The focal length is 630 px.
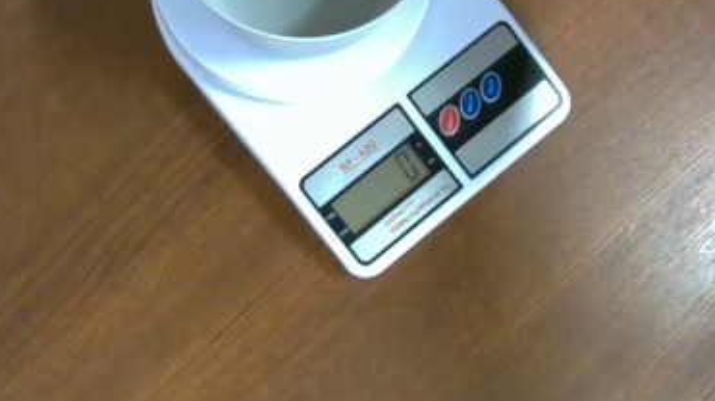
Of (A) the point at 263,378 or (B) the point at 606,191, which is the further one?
(B) the point at 606,191

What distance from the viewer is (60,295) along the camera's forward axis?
0.318m

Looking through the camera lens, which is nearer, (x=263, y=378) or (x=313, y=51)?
(x=313, y=51)

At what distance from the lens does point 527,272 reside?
0.342m

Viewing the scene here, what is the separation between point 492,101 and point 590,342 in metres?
0.140

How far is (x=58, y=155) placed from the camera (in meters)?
0.332

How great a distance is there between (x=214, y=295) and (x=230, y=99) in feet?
0.334

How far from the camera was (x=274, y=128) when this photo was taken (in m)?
0.320

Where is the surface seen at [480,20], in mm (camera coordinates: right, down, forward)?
(64, -94, 343)

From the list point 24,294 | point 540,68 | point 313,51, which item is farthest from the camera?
point 540,68

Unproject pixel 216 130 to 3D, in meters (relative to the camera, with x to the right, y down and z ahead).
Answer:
(-0.077, -0.038, 0.342)

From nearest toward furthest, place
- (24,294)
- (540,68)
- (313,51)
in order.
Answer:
(313,51), (24,294), (540,68)

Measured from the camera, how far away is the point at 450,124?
0.335 metres

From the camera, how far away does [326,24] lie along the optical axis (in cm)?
31.2

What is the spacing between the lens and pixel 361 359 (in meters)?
0.325

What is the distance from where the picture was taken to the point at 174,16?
0.313m

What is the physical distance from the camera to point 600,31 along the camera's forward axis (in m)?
0.372

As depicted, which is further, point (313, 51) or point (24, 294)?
point (24, 294)

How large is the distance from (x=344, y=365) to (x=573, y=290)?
0.431 ft

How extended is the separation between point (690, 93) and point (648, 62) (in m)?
0.030

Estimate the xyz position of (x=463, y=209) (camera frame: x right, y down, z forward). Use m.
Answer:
(0.057, 0.005, 0.345)

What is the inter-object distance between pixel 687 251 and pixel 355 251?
18.7cm

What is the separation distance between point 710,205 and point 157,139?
1.013 feet
